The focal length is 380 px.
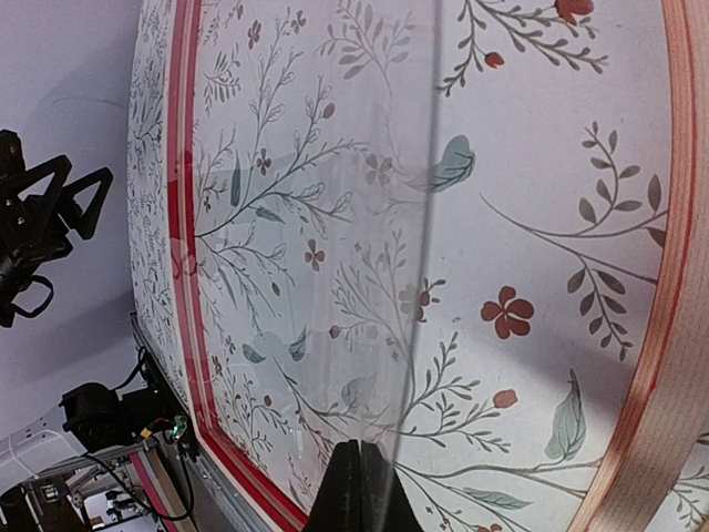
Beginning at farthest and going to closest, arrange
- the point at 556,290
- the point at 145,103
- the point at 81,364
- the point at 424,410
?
the point at 81,364
the point at 145,103
the point at 424,410
the point at 556,290

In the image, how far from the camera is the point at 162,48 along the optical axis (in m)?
0.32

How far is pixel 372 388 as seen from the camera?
157mm

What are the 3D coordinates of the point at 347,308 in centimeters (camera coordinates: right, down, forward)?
(-0.4, 1.9, 16.0)

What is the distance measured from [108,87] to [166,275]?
0.36 meters

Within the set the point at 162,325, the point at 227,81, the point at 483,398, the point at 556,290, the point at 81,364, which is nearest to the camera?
the point at 556,290

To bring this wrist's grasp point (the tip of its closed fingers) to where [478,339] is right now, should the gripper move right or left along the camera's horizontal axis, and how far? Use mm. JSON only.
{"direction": "right", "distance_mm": 38}

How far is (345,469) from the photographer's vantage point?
7.6 centimetres

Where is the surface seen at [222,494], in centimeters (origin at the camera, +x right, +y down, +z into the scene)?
(-16.5, 28.2, 38.2)

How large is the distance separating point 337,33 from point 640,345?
0.16m

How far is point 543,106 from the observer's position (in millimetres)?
89

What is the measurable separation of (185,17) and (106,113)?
337mm

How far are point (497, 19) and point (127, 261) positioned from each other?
659 millimetres

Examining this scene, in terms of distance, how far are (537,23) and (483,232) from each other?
0.07 m

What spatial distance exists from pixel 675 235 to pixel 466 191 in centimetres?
6.3

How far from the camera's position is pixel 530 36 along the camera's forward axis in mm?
86

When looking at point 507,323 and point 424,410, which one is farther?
point 424,410

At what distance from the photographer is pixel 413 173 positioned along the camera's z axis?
0.411 feet

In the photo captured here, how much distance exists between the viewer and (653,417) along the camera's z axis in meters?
0.07

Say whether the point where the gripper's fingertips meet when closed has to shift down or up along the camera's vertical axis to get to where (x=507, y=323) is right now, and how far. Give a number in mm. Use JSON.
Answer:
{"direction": "up", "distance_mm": 34}

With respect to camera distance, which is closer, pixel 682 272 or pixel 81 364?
pixel 682 272

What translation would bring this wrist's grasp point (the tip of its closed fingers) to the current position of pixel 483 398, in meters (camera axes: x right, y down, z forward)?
(0.041, -0.007, 0.024)

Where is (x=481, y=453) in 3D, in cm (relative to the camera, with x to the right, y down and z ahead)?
(4.5, 6.9, 12.0)

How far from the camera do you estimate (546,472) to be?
10.1 centimetres

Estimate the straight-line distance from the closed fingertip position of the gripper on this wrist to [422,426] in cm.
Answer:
5.3

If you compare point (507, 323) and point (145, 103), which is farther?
point (145, 103)

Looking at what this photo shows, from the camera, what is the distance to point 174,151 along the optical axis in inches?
10.92
